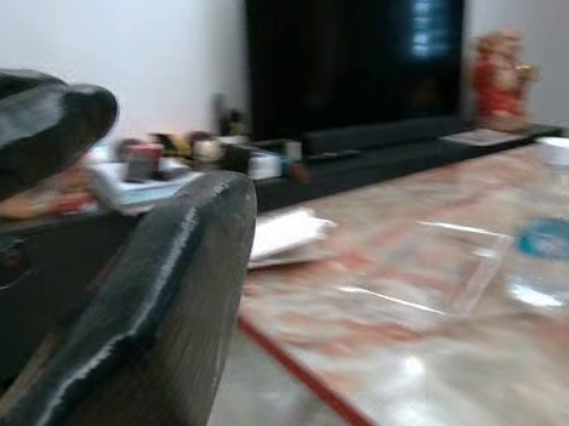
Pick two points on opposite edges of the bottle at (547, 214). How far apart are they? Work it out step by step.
Physical size: about 14.1 cm
Opposite edges: (544, 313), (550, 138)
Size in the image = sqrt((550 - 544)^2 + (313 - 138)^2) = 175 px
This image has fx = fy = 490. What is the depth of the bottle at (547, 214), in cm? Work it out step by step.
Depth = focal length * physical size / size in the image = 490 * 14.1 / 175 = 39.5 cm
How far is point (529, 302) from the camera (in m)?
0.404
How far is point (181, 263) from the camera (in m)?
0.063
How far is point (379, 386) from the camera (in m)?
0.313
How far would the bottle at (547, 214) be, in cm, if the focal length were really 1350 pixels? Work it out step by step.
Depth = focal length * physical size / size in the image = 1350 * 14.1 / 175 = 108.8 cm
